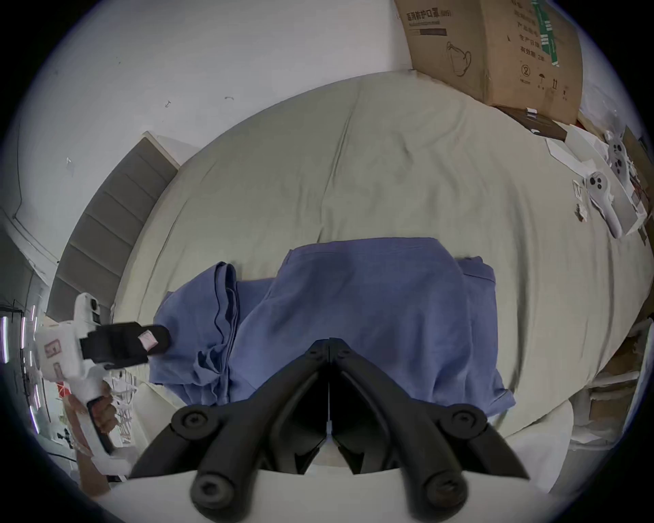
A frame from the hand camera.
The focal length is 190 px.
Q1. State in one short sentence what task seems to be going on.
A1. Someone seems to be folding a piece of cloth using hand-held grippers.

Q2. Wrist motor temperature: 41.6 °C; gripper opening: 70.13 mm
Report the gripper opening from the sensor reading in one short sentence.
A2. The gripper opening reads 70.13 mm.

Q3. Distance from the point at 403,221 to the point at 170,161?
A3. approximately 56.9 inches

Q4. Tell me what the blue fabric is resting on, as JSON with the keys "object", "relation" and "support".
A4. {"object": "blue fabric", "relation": "on", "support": "surface covered with a pale sheet"}

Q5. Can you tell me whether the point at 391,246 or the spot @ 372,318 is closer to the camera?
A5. the spot @ 372,318

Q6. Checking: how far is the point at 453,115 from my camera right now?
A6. approximately 10.8 inches

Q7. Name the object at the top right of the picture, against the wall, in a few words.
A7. A brown cardboard box

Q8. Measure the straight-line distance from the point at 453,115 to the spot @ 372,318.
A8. approximately 17.4 inches

